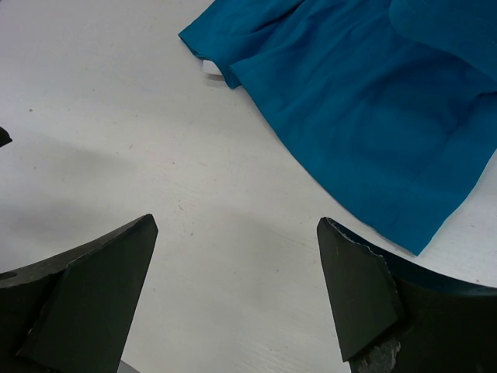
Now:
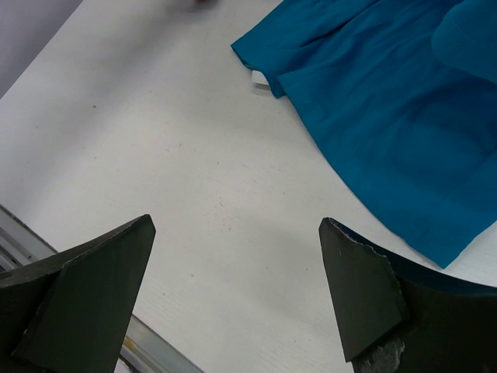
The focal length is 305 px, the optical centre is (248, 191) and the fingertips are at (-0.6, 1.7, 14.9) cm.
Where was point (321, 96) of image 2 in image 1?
[278, 84]
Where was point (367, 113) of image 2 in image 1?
[327, 99]
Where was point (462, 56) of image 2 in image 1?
[423, 26]
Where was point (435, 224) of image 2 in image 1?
[405, 210]
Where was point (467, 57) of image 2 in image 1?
[428, 27]
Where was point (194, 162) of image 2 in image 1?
[148, 165]
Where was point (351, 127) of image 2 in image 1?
[312, 114]
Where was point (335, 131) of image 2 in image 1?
[295, 120]
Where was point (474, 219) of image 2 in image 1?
[442, 201]
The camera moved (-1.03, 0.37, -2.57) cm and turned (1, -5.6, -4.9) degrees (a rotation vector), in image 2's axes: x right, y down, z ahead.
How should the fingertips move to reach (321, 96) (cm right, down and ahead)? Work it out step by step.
Match in image 1: (278, 84)
Lens distortion: small
Without the rotation = (278, 84) rotated by (-1, 5.6, 4.9) degrees = (317, 93)
Parallax in x = 317 - 321 = -4 px, too small to triangulate
Depth ~ 35.6 cm
Right of the camera = (x - centre x) * depth / focal length = (321 - 248) * 35.6 / 305 = 8.5 cm
Down from the camera = (y - centre y) * depth / focal length = (96 - 191) * 35.6 / 305 = -11.1 cm
Offset = (right, down, depth) - fingertips = (8.5, -11.1, 35.6) - (-0.6, 1.7, 14.9) = (9.1, -12.8, 20.7) cm
Between the fingers? no
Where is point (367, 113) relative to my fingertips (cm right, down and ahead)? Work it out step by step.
Match in image 1: (327, 99)
Lens distortion: small
Without the rotation = (327, 99) rotated by (-1, 5.6, 4.9) degrees = (367, 110)
Parallax in y = 110 - 113 = -3 px, too small to triangulate
Depth ~ 33.7 cm
Right of the camera = (x - centre x) * depth / focal length = (367 - 248) * 33.7 / 305 = 13.1 cm
Down from the camera = (y - centre y) * depth / focal length = (113 - 191) * 33.7 / 305 = -8.6 cm
Offset = (right, down, depth) - fingertips = (13.1, -8.6, 33.7) - (-0.6, 1.7, 14.9) = (13.7, -10.3, 18.8) cm
Between the fingers? no
